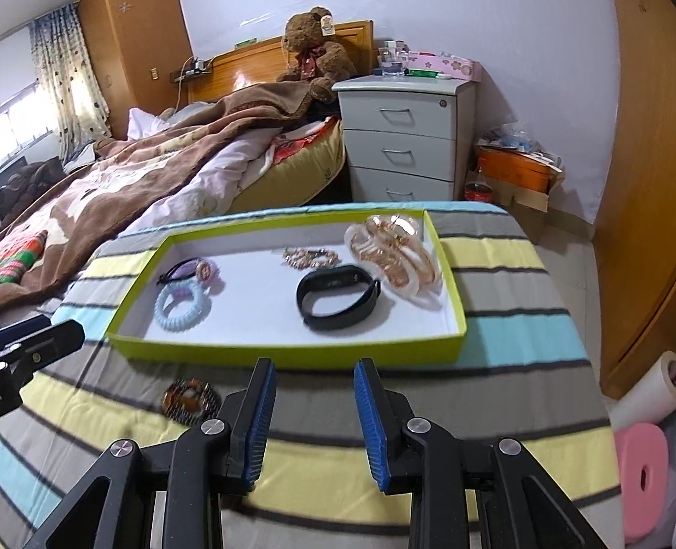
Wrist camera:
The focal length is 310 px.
- What's the range from the camera to the surface at column 229, row 507 in inches?
- The camera is 5.1 inches from the surface at column 229, row 507.
- Camera distance of the tray @ column 290, row 355 in inches?
- The tray @ column 290, row 355 sits about 7.3 inches away.
- How long would a straight line from the surface at column 274, row 548 to the tray @ column 290, row 355 be in inches?
- About 4.7 inches.
- Now determine: the surface at column 326, row 156 or the surface at column 274, row 548, which is farther from the camera?
- I'd go with the surface at column 326, row 156.
- Please report the distance between the lens and the surface at column 276, row 442. (Unit: inches)
- 6.4 inches, roughly.
- 5.8 inches — is the surface at column 394, row 273 closer than that to the camera?
- nope
- Check if the surface at column 533, row 369 is closer to camera than the surface at column 182, row 234.
- yep
